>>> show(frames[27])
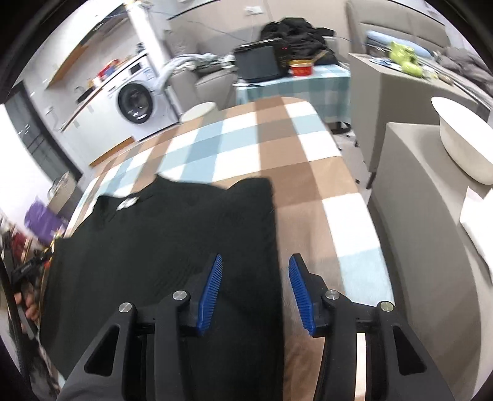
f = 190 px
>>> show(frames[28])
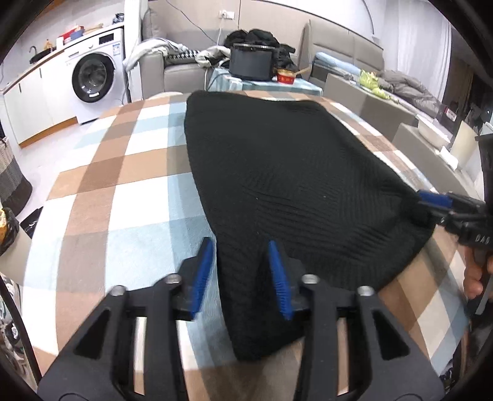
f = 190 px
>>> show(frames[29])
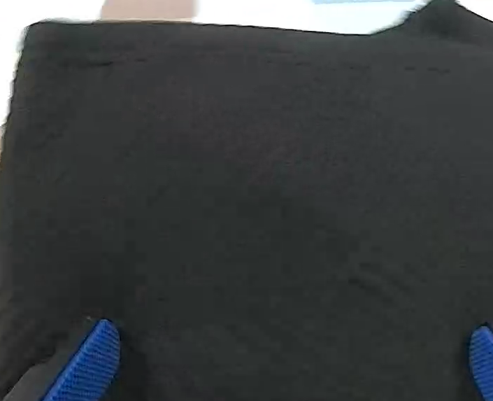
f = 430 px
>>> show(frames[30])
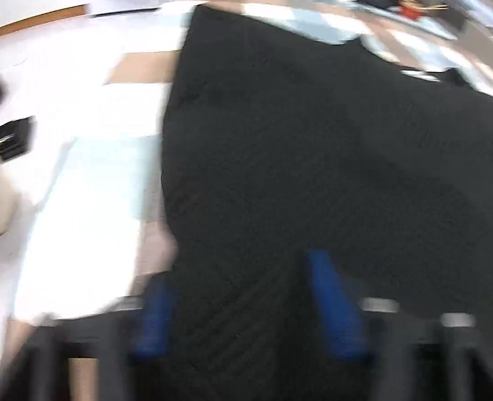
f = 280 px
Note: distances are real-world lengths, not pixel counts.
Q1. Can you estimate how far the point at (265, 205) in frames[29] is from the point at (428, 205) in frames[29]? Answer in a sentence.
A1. distance from the point at (428, 205) in frames[29] to the point at (265, 205) in frames[29] is roughly 1.9 inches

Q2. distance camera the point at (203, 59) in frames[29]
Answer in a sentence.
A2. The estimated depth of the point at (203, 59) in frames[29] from the camera is 6.1 inches.

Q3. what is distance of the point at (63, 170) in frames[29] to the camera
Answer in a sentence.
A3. The camera is separated from the point at (63, 170) in frames[29] by 5.3 inches.

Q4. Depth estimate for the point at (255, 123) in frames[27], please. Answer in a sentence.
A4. The point at (255, 123) in frames[27] lies at roughly 14.1 inches from the camera.

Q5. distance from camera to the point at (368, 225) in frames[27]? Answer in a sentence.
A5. From the lens, the point at (368, 225) in frames[27] is about 6.6 inches away.

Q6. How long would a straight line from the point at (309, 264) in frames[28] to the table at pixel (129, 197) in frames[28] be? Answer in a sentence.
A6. In the real scene, the point at (309, 264) in frames[28] and the table at pixel (129, 197) in frames[28] are separated by 7.1 inches, point to point.

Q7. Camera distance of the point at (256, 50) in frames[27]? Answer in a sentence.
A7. The scene depth at the point at (256, 50) in frames[27] is 27.2 inches.

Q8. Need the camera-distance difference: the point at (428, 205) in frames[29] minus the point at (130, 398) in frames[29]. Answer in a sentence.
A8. Behind the point at (130, 398) in frames[29], at a greater camera distance, sits the point at (428, 205) in frames[29], by 0.8 inches.

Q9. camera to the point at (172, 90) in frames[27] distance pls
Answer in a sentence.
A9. The distance from the camera to the point at (172, 90) in frames[27] is 51.9 inches.

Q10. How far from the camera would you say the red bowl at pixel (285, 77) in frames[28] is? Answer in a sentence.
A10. The distance from the camera to the red bowl at pixel (285, 77) in frames[28] is 40.1 inches.

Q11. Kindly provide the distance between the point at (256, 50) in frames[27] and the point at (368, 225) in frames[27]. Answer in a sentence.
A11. The point at (368, 225) in frames[27] lies at a distance from the point at (256, 50) in frames[27] of about 38.5 inches.

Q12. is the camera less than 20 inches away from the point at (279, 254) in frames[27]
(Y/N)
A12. Y

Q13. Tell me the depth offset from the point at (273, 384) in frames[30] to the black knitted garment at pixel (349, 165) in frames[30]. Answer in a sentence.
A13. Relative to the camera, the black knitted garment at pixel (349, 165) in frames[30] is deeper than the point at (273, 384) in frames[30] by 2.8 inches.

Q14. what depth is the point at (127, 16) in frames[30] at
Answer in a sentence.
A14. As far as I can tell, the point at (127, 16) in frames[30] is 59.1 inches from the camera.

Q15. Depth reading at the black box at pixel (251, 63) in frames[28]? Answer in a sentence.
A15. Measured from the camera, the black box at pixel (251, 63) in frames[28] is 35.9 inches away.

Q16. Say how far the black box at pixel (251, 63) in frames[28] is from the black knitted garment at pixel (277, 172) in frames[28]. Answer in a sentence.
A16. Measured point to point, the black box at pixel (251, 63) in frames[28] and the black knitted garment at pixel (277, 172) in frames[28] are 41.6 inches apart.

